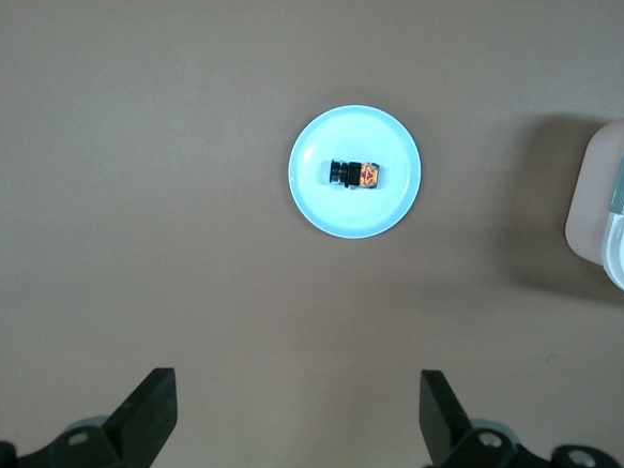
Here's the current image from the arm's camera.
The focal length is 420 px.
Report the depth value at the spot at (424,34). (Unit: centimetres) Spell it out. Answer: Fifty-seven centimetres
Report the depth value at the spot at (562,4). (Unit: centimetres) Spell it out. Answer: Fifty-five centimetres
Report the depth value at the spot at (476,39). (Unit: centimetres) Spell it out. Answer: Fifty-six centimetres
Report the depth value at the spot at (272,3). (Unit: centimetres) Spell it out. Answer: Fifty-seven centimetres
Report the depth value at the spot at (297,280). (Unit: centimetres) Spell it out. Answer: Sixty-three centimetres
